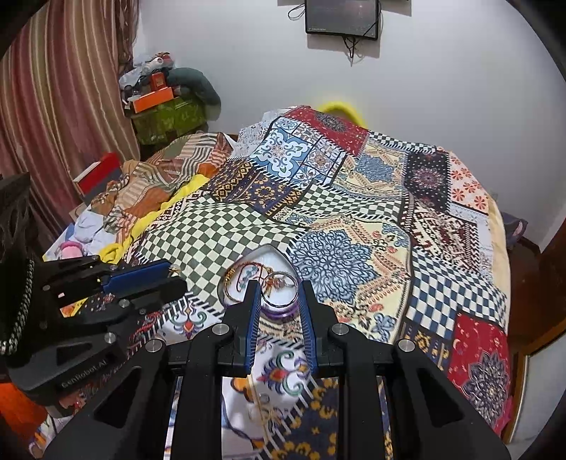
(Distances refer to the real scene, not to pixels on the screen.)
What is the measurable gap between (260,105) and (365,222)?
1.329 metres

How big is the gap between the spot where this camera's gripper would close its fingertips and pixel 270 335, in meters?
0.122

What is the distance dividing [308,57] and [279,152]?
0.961 meters

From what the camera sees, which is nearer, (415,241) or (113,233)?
(415,241)

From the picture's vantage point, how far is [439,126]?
34.68 inches

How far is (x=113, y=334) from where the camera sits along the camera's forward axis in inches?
3.21

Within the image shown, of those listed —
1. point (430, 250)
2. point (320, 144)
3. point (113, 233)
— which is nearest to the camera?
point (430, 250)

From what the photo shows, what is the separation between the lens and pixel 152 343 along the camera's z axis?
0.065 m

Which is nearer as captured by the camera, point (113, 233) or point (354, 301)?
point (354, 301)

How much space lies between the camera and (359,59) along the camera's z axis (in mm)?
844

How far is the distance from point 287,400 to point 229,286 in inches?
5.96

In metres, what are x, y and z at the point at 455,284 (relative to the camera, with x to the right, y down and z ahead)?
(0.251, 0.071, 0.224)

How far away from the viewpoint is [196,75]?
1124 millimetres

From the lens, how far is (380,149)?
0.587m

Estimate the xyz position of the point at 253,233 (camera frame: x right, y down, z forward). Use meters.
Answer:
(-0.035, -0.002, 0.342)

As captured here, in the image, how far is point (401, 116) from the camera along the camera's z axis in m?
0.976

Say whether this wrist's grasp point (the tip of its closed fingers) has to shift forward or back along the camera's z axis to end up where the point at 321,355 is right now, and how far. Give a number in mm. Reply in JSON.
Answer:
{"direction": "back", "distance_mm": 60}

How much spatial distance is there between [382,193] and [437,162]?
0.923ft

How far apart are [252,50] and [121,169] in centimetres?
106.5

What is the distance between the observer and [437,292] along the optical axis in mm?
217

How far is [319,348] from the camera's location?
72mm

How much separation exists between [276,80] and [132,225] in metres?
1.188

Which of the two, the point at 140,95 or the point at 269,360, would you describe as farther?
the point at 140,95

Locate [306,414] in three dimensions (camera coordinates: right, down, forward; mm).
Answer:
(26, 157, 141)

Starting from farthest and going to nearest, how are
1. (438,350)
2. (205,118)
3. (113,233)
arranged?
(205,118) > (113,233) > (438,350)

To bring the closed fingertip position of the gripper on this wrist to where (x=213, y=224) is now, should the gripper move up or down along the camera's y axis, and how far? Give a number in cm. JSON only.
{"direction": "up", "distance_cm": 5.3}

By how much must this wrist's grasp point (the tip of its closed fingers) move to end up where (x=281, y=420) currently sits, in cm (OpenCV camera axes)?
(0.4, 12.5, 0.9)
